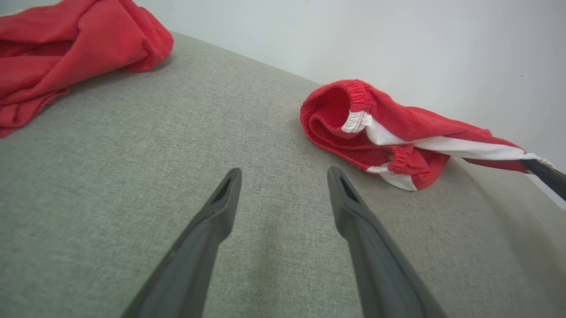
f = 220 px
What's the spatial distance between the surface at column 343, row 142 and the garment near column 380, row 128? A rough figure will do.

39 millimetres

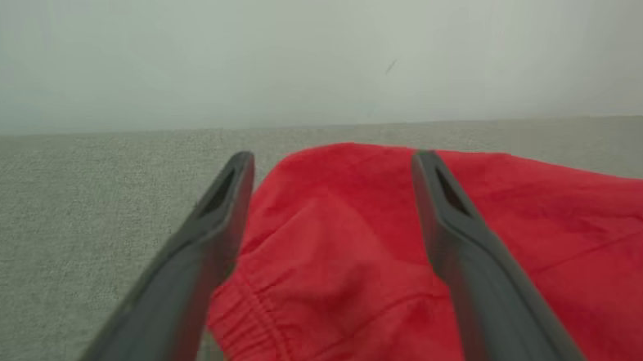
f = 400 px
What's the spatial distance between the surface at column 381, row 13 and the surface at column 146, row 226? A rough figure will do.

361 millimetres

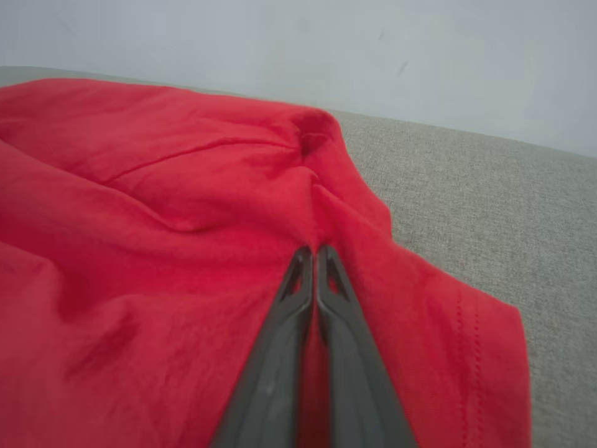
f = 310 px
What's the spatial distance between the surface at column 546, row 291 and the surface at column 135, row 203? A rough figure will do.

173 millimetres

